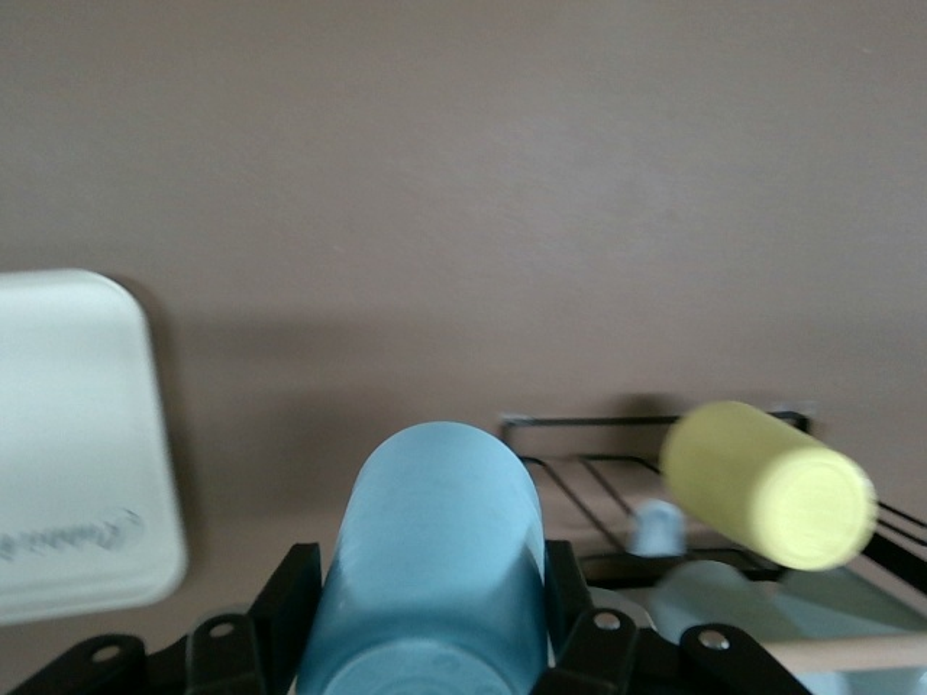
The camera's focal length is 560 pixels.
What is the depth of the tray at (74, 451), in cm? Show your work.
True size ≈ 22.9 cm
Edges: (94, 272), (94, 611)
Apparent size = 611 − 272 = 339 px
Depth = focal length × true size / apparent size = 560 × 22.9 / 339 = 37.8 cm
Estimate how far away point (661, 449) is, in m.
0.41
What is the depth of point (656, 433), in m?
0.41
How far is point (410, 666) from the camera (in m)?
0.11
